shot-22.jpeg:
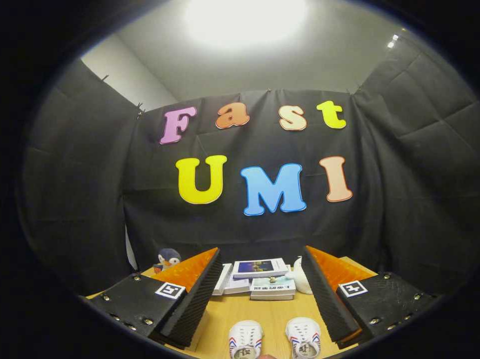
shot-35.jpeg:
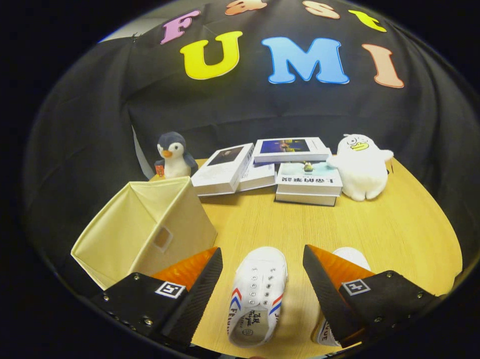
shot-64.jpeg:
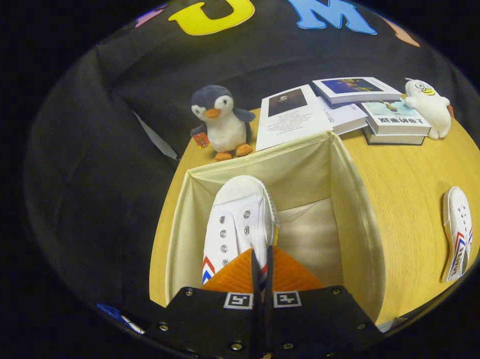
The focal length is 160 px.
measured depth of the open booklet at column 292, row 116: 33.6 cm
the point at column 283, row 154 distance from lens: 18.1 cm
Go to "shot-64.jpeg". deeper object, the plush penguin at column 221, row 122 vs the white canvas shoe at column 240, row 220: the plush penguin
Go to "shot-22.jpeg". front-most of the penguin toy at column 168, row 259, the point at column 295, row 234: the penguin toy at column 168, row 259
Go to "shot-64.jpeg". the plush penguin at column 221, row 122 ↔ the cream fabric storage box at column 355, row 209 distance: 36.1 cm
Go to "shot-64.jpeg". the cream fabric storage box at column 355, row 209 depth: 11.2 cm
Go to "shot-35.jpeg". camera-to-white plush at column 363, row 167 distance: 32.3 cm
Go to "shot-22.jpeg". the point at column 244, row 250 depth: 87.8 cm
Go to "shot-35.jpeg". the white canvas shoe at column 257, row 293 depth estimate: 17.8 cm
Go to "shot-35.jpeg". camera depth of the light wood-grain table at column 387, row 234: 23.5 cm
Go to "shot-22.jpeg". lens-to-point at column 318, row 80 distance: 169.0 cm
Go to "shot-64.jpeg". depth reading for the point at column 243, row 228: 14.2 cm
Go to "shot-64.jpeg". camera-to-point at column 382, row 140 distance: 25.8 cm
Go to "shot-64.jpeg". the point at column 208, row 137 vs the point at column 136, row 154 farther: the point at column 136, row 154
